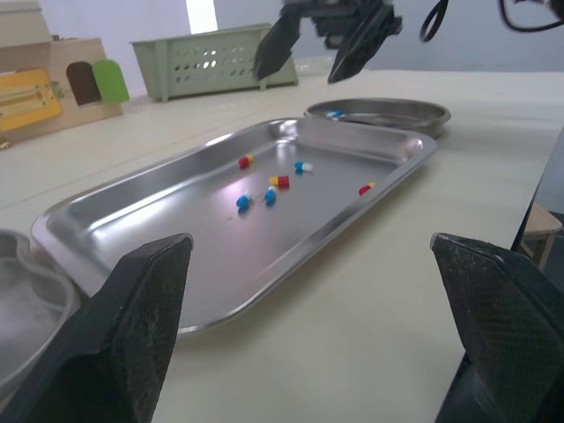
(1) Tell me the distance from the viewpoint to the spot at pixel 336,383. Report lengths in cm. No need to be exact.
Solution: ~15 cm
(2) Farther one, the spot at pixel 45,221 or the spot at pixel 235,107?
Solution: the spot at pixel 235,107
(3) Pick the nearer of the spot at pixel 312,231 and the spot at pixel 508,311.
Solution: the spot at pixel 508,311
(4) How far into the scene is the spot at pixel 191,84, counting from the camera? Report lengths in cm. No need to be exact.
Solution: ~70 cm
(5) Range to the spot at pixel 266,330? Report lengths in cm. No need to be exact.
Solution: ~17 cm
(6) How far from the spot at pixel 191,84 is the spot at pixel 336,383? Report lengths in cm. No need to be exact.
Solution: ~68 cm
